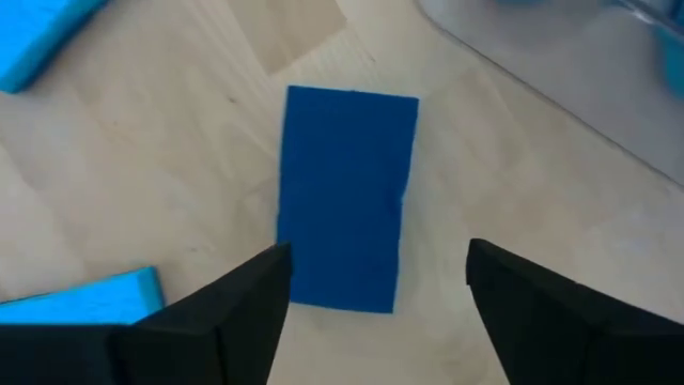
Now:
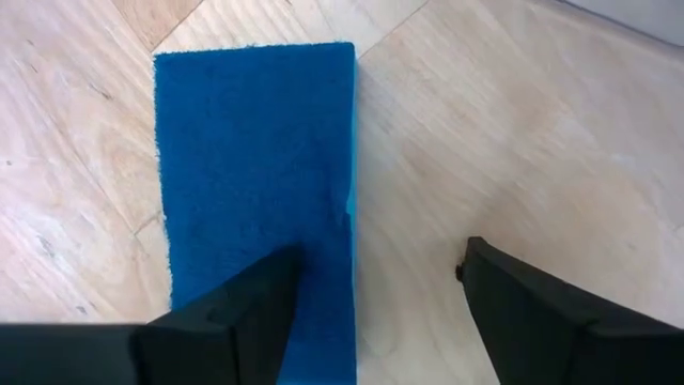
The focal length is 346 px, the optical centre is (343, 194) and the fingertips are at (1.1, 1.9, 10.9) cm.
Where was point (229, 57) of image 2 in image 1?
[339, 95]
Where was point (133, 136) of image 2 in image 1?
[249, 131]
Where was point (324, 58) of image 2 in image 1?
[398, 106]
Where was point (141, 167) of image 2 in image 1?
[252, 153]
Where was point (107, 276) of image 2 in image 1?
[216, 227]
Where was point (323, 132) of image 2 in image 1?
[390, 150]
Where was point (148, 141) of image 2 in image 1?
[261, 137]
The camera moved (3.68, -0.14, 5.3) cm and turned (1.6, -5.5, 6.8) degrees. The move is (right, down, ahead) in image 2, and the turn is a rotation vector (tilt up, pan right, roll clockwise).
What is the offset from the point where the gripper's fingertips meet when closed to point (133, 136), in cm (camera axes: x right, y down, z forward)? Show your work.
In image 1: (249, 131)
Lens distortion: small
With the camera's turn undone = (249, 131) rotated by (-1.6, 5.5, -6.8) degrees = (278, 151)
Parallax in x = 278 − 133 = 145 px
Pixels from centre = 278 − 343 = -65 px
Depth = (focal length × move right − pixels from centre × move ahead) ÷ parallax = (346 × 3.68 − (-65) × 5.3) ÷ 145 = (1273.28 − (-344.5)) ÷ 145 = 1617.78 ÷ 145 = 11.2 cm
Right of the camera = (x − centre x) × depth ÷ focal length = (133 − 343) × 11.2 ÷ 346 = -6.8 cm
Down from the camera = (y − centre y) × depth ÷ focal length = (136 − 194) × 11.2 ÷ 346 = -1.9 cm
From the fingertips = (right, down, depth) − fingertips = (-6.8, -1.9, 11.2) − (1.1, 1.9, 10.9) = (-7.9, -3.8, 0.3) cm
Between the fingers? no
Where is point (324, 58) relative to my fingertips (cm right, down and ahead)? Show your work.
In image 1: (398, 106)
Lens distortion: small
With the camera's turn undone = (398, 106) rotated by (-1.6, 5.5, -6.8) degrees = (422, 107)
Parallax in x = 422 − 324 = 98 px
Pixels from centre = 422 − 343 = 79 px
Depth = (focal length × move right − pixels from centre × move ahead) ÷ parallax = (346 × 3.68 − 79 × 5.3) ÷ 98 = (1273.28 − 418.7) ÷ 98 = 854.58 ÷ 98 = 8.7 cm
Right of the camera = (x − centre x) × depth ÷ focal length = (324 − 343) × 8.7 ÷ 346 = -0.5 cm
Down from the camera = (y − centre y) × depth ÷ focal length = (58 − 194) × 8.7 ÷ 346 = -3.4 cm
From the fingertips = (right, down, depth) − fingertips = (-0.5, -3.4, 8.7) − (1.1, 1.9, 10.9) = (-1.6, -5.3, -2.2) cm
Between the fingers? no
